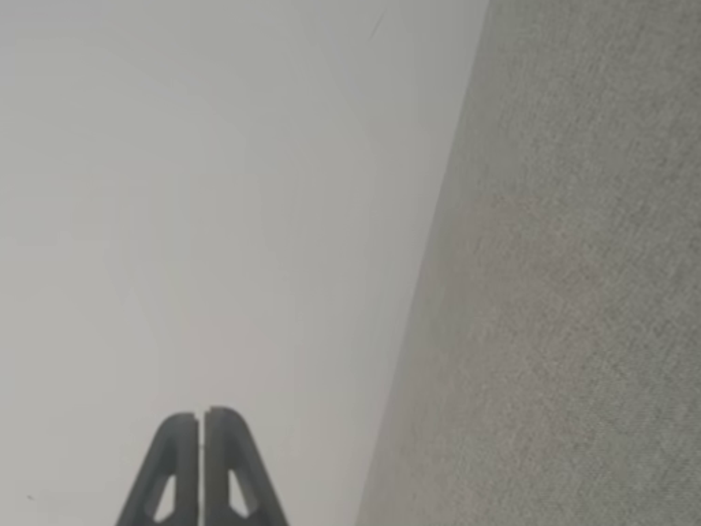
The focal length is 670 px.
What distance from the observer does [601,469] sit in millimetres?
239

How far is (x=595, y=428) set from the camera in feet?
0.802

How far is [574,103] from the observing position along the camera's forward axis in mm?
272

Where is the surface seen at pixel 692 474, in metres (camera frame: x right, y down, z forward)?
(0.091, 0.058, 0.202)

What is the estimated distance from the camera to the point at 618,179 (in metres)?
0.242

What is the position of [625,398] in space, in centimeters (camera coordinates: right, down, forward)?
(8.4, 4.3, 23.0)

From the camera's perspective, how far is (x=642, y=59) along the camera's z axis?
0.234 meters

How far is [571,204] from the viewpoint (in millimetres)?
268

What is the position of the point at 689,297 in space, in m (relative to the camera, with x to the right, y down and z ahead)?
(0.091, 0.010, 0.207)

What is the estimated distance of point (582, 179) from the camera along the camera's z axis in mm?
262

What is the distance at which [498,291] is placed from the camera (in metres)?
0.325

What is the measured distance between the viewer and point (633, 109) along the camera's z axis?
0.778 ft
